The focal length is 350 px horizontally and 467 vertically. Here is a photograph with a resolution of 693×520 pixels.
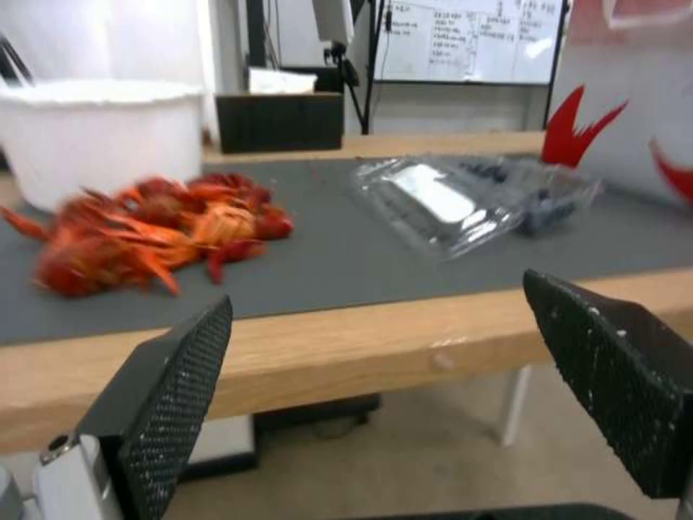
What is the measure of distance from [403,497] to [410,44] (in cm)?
227.5

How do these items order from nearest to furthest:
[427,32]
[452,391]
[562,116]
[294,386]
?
1. [294,386]
2. [562,116]
3. [452,391]
4. [427,32]

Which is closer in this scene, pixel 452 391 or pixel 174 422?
pixel 174 422

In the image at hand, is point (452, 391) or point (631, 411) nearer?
point (631, 411)

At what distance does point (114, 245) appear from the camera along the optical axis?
24.2 centimetres

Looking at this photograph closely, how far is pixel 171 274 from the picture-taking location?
270 millimetres

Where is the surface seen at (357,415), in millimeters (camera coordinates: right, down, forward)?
(41, 399, 1218)

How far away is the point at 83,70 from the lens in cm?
67.4

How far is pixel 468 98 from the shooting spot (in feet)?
10.048

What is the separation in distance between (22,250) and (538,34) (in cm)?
330.1

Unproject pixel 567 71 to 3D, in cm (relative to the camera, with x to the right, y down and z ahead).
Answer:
(34.4, -22.2, 53.8)

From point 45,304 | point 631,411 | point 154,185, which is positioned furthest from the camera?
point 154,185

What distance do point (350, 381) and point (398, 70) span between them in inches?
103.07

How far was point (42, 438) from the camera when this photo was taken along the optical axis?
0.584 ft

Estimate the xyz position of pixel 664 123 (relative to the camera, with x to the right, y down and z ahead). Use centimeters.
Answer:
(38.6, -12.6, 42.1)

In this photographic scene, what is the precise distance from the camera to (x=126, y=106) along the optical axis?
0.340 m

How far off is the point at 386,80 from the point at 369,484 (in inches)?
84.31

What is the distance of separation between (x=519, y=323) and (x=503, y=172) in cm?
26.2

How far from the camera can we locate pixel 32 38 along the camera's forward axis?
2.102ft

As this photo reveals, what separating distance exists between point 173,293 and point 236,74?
2.593ft

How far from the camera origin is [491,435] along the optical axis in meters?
1.180

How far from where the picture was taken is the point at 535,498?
1.009m

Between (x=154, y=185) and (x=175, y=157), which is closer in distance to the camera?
(x=154, y=185)
